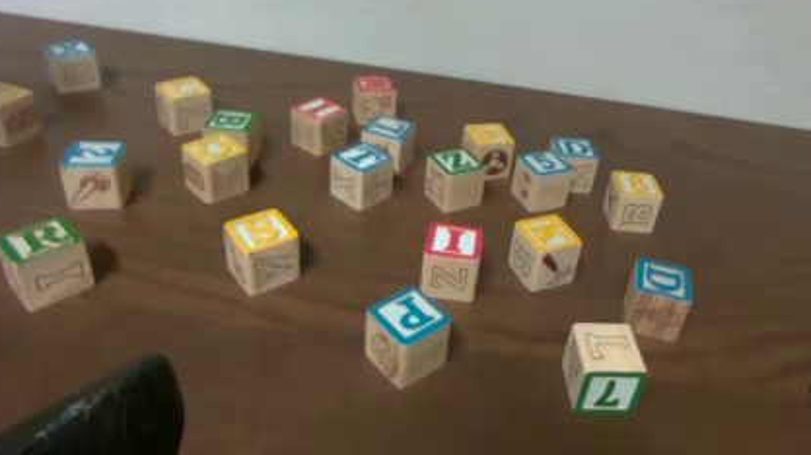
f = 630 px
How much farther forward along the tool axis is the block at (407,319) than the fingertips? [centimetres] Approx. 16.7 centimetres.
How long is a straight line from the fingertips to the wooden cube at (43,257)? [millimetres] Approx. 293 millimetres.
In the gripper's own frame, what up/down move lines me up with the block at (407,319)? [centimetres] Down by 11.0 centimetres.
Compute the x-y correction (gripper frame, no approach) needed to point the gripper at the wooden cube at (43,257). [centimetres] Left by 21.4 centimetres / down by 8.6 centimetres.
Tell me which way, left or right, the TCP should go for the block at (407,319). Left.
